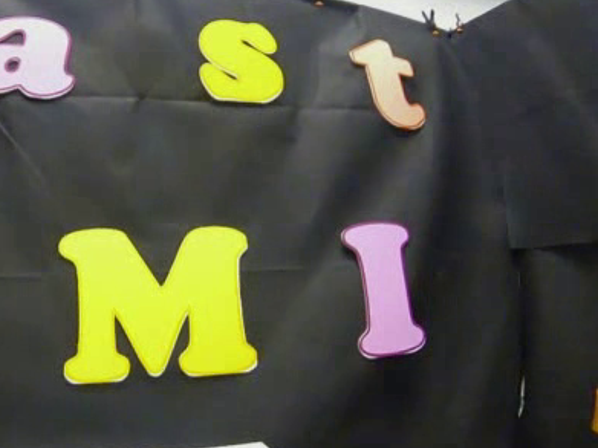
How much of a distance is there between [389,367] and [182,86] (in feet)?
2.412

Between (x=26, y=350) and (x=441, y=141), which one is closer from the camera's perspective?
(x=26, y=350)

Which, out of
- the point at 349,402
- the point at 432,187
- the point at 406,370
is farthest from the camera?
the point at 432,187

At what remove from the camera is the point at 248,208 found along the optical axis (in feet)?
2.960

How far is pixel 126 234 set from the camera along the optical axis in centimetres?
77.9

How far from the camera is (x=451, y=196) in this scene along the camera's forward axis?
1.116m

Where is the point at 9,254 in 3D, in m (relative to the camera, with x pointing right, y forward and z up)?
(-0.454, 0.676, -0.045)

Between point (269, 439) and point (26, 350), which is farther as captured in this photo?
point (269, 439)

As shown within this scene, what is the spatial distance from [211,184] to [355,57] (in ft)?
1.735

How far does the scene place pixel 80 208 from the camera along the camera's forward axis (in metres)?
0.754

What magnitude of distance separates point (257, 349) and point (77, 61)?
0.691 metres

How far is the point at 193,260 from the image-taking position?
82.6 centimetres

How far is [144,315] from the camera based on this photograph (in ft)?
2.484

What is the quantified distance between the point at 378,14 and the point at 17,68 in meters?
0.904

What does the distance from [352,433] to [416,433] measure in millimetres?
171

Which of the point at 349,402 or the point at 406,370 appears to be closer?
the point at 349,402

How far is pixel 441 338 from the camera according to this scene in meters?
1.028

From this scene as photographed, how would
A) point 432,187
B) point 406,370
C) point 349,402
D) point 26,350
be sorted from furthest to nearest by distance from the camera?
point 432,187, point 406,370, point 349,402, point 26,350

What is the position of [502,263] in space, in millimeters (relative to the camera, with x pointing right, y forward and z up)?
(518, 1146, -78)

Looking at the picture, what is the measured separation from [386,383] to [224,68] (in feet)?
2.540

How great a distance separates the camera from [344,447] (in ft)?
2.851

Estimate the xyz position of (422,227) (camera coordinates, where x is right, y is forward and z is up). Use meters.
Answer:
(0.274, 1.050, 0.003)

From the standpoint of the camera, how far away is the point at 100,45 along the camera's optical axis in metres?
0.855
